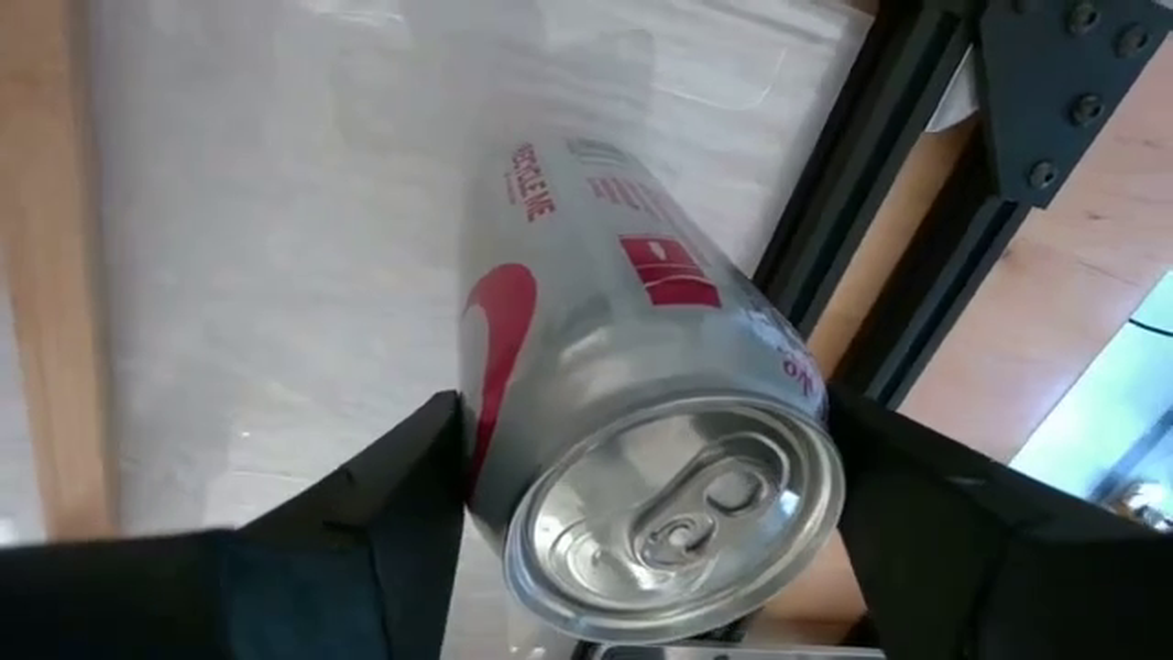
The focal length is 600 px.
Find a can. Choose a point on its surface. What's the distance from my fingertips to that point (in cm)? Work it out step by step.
Where the fingertips would meet: pixel (645, 433), depth ≈ 10.9 cm
Can: pixel (657, 470), depth ≈ 9.1 cm
Forward = object depth - fingertip depth = 9.1 - 10.9 = -1.8 cm
Right of the fingertips ≈ 0.0 cm
Down from the fingertips ≈ 0.3 cm
Straight-line distance = sqrt(forward^2 + right^2 + down^2) = sqrt((-1.8)^2 + 0.0^2 + 0.3^2) = 1.8 cm
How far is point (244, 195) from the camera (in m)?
0.175
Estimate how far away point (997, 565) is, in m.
0.061
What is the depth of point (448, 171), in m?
0.178
